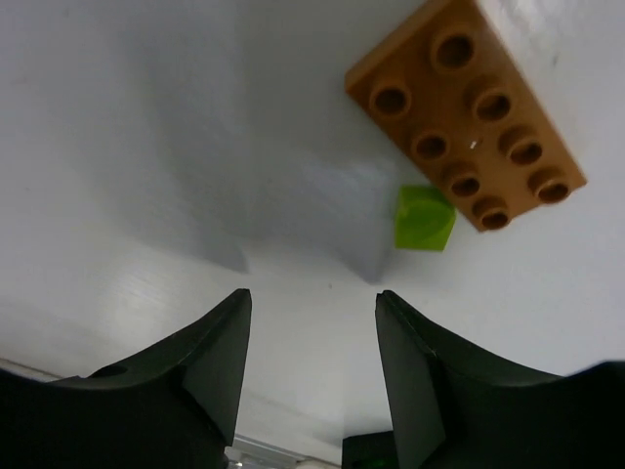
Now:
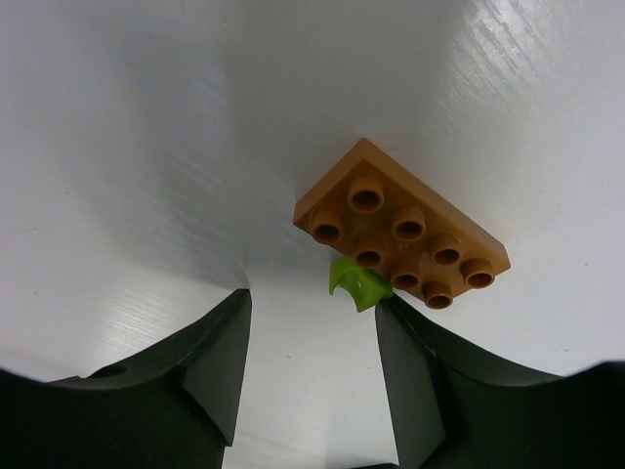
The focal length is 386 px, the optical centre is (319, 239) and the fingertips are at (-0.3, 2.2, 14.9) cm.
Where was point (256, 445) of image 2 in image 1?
[266, 409]
